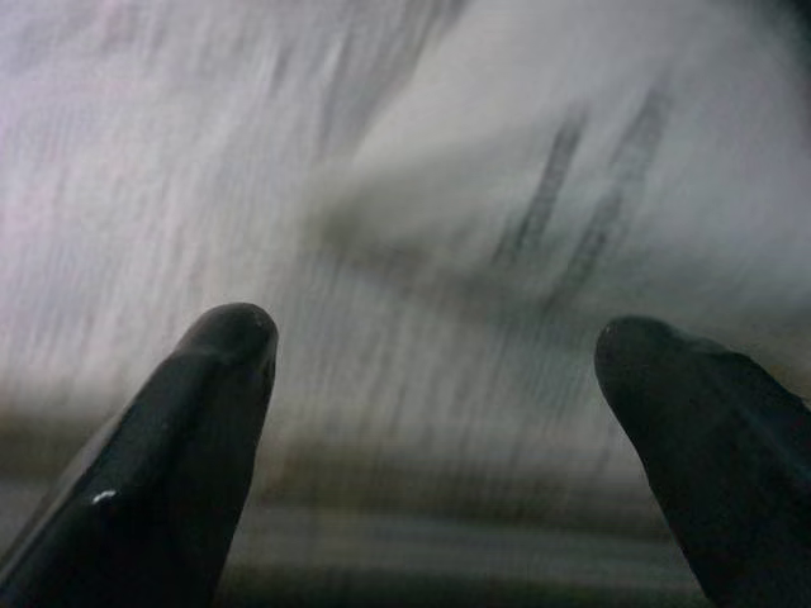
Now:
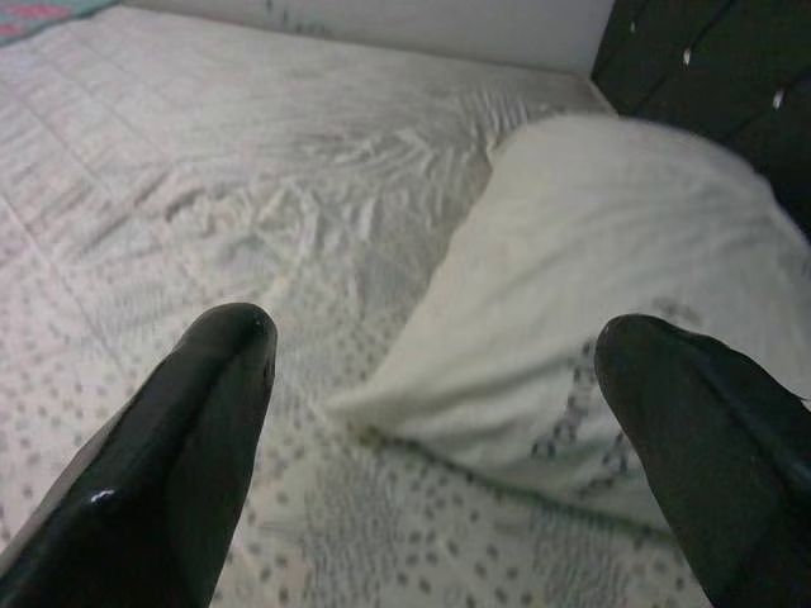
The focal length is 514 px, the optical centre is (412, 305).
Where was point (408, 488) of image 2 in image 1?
[365, 301]
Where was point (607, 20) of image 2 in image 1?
out of view
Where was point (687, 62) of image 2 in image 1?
out of view
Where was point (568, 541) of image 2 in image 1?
[533, 354]
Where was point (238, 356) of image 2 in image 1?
on the gripper
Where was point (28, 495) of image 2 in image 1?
out of view
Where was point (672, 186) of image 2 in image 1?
out of view
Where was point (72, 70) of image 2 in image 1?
out of view
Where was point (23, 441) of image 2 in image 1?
out of view
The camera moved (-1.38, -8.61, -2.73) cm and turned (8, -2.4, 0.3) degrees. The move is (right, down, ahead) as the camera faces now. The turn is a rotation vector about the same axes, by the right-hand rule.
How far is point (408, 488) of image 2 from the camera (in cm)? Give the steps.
Same point in image 1: (365, 301)
Lens distortion: small
With the camera's turn undone = (365, 301) rotated by (-8, 2.4, -0.3) degrees = (387, 373)
Parallax in y = 373 - 488 = -115 px
Pixels from centre = 373 - 305 = 68 px
Depth = (focal length · move down - pixels from centre · move ahead) / parallax = (514 · (-8.61) - 68 · (-2.73)) / (-115) = (-4425.54 - (-185.64)) / (-115) = -4239.9 / (-115) = 36.9 cm
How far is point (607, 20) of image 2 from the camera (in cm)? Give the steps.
Same point in image 1: out of view, so can't triangulate
Depth by eye ≈ 123.1 cm
